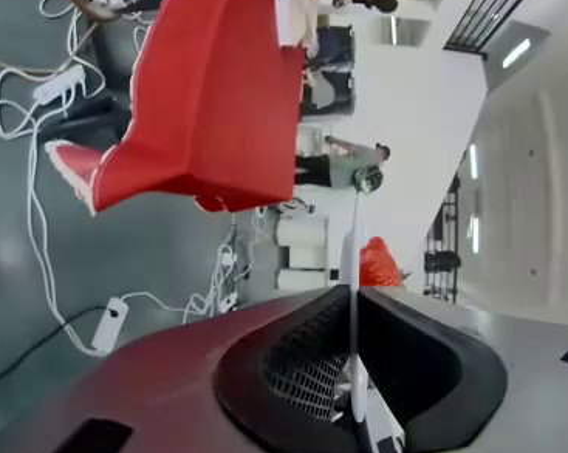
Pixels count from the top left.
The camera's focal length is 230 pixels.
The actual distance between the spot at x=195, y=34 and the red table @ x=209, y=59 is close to 0.054 m.
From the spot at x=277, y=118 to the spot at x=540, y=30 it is 5.550 m.
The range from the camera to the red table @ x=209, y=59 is 0.288 m.
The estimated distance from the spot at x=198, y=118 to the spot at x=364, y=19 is 6.332 m.
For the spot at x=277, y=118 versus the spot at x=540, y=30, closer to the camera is the spot at x=277, y=118.
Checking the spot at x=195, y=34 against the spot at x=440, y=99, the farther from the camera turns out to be the spot at x=440, y=99.
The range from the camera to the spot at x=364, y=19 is 3.987 m.
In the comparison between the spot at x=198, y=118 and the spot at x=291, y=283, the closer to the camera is the spot at x=198, y=118.
